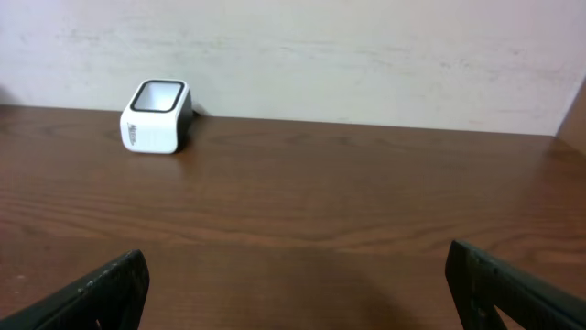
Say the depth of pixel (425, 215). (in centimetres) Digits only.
37.7
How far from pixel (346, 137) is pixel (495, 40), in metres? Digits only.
0.304
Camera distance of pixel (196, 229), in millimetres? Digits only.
336
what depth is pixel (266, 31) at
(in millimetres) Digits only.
510
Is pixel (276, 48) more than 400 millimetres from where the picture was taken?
Yes.
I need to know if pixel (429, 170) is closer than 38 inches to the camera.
Yes.
